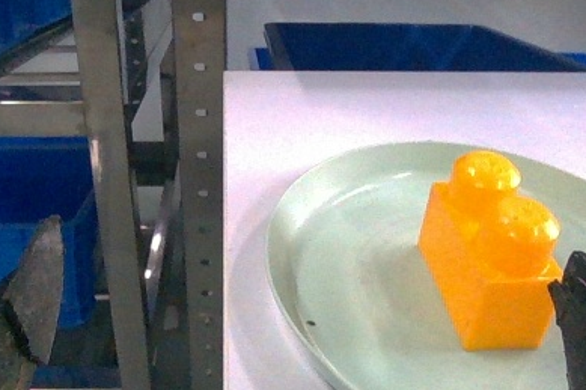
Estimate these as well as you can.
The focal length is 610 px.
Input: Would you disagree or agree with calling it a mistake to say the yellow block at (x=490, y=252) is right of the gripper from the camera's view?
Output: Disagree
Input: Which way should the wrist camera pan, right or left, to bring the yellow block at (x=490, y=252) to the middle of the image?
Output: Right
